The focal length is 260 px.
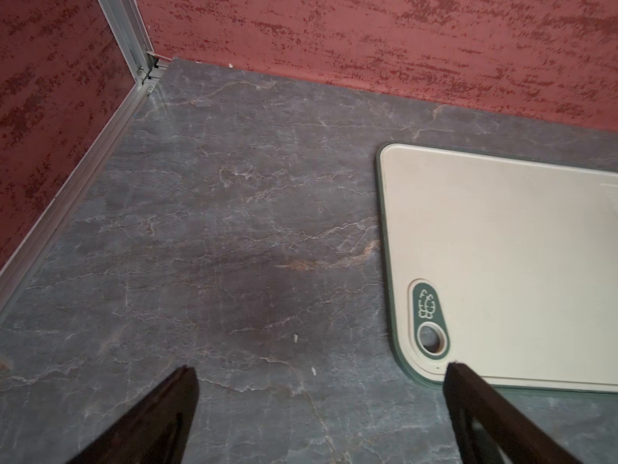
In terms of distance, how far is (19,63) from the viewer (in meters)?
0.282

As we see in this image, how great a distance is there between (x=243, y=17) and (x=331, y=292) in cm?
39.4

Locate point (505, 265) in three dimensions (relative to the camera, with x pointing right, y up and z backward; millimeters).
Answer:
(217, -34, -275)

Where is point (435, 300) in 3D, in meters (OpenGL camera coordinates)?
(0.123, -0.062, -0.246)

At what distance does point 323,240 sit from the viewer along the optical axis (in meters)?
0.280

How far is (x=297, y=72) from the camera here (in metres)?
0.445

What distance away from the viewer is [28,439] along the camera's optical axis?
18.7 cm

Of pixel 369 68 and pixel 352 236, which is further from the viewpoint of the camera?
pixel 369 68

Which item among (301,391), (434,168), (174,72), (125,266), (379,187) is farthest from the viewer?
(174,72)

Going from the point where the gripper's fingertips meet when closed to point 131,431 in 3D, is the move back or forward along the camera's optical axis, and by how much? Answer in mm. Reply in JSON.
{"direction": "back", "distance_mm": 28}

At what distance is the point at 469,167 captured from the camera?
1.142ft

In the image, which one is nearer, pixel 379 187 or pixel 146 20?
pixel 379 187

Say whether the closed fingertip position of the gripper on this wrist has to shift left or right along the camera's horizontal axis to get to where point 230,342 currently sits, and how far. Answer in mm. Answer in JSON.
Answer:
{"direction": "left", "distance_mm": 71}

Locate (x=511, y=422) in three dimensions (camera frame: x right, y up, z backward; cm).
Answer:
(5.2, -4.6, -6.4)

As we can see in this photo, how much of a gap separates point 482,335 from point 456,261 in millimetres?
71

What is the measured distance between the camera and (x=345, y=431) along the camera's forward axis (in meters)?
0.200

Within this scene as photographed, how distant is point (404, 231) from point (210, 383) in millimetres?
229

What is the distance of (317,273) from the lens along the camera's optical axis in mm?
261

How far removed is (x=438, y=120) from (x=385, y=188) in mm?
183

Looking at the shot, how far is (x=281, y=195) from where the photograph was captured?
305 millimetres

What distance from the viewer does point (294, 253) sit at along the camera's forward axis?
27.0 cm

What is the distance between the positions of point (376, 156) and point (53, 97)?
1.302 feet

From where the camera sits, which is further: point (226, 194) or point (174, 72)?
point (174, 72)

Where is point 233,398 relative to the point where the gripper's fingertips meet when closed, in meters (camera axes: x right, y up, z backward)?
(-0.063, -0.071, -0.110)

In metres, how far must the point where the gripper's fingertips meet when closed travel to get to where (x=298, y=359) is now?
0.137

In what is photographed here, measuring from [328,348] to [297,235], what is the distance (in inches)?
4.34

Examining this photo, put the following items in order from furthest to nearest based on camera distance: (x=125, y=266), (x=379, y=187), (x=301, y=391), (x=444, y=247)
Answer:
(x=379, y=187) > (x=444, y=247) > (x=125, y=266) > (x=301, y=391)
